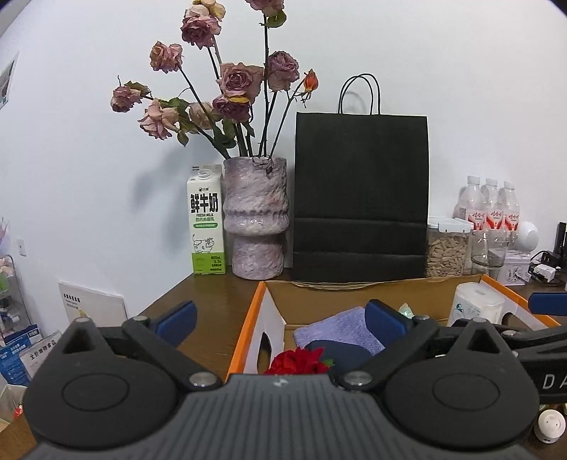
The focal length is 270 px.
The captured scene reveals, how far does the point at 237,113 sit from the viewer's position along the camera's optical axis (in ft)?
1.297

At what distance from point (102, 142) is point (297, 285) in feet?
2.480

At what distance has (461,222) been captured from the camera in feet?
1.513

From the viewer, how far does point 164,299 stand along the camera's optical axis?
42.9cm

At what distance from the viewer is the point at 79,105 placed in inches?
25.30

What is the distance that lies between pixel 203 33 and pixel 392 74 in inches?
16.70

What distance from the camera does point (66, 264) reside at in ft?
2.596

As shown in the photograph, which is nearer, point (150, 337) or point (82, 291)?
point (150, 337)

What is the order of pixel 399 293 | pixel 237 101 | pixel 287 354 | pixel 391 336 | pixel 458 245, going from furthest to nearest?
pixel 458 245 > pixel 237 101 > pixel 399 293 > pixel 287 354 > pixel 391 336

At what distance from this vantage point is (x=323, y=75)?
20.49 inches

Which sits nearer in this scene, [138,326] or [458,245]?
[138,326]

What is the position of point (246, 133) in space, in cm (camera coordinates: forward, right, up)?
(45.8, -6.4, 19.1)

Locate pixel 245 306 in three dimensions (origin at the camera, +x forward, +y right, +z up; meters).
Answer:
(0.420, -0.059, -0.114)

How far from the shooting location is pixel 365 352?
9.36 inches

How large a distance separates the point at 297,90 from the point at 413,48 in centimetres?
38.8

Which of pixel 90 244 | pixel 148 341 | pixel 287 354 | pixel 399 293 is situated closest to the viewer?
pixel 148 341

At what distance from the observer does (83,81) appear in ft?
2.034

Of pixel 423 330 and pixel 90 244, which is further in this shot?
pixel 90 244

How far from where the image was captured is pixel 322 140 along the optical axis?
0.460m

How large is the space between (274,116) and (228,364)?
50.3 centimetres

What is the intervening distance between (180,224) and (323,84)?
49.6 centimetres

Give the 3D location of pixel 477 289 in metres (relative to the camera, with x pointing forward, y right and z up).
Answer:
(0.243, 0.230, -0.062)

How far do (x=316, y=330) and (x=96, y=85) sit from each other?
96.3 cm
